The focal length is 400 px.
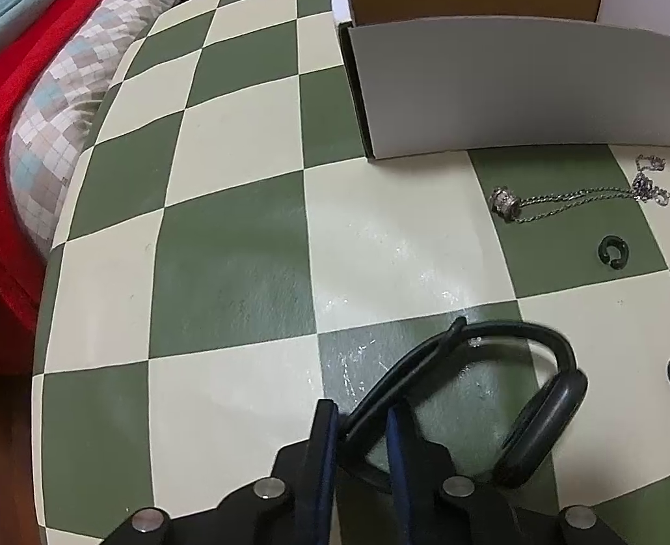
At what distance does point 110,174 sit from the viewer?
220 millimetres

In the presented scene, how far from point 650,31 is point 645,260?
9.7 cm

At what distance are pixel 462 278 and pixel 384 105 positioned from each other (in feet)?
0.243

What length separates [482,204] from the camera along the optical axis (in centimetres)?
15.7

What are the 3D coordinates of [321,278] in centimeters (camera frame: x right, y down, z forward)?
(-0.5, 0.2, 15.6)

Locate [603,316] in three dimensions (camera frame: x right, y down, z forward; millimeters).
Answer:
(101, 15, 126)

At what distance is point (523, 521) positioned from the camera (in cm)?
6.3

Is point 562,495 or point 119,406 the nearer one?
point 562,495

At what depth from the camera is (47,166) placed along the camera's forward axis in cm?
26.2

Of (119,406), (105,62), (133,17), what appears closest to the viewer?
(119,406)

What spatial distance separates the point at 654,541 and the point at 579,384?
7.3 centimetres

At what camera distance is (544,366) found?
12.3 centimetres

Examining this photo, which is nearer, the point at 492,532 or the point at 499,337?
the point at 492,532

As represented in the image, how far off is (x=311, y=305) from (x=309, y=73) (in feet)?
0.486

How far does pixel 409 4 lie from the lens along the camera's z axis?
0.205m

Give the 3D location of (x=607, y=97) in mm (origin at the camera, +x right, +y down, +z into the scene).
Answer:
(116, -80, 133)

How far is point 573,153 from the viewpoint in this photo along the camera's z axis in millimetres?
160

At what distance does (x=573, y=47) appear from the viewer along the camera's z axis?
0.371 feet

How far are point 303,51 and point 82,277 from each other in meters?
0.191

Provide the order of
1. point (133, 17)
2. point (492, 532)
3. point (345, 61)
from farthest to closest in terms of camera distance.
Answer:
point (133, 17) → point (345, 61) → point (492, 532)

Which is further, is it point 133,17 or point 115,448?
point 133,17

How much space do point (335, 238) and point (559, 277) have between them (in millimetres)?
91

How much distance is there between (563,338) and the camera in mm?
120
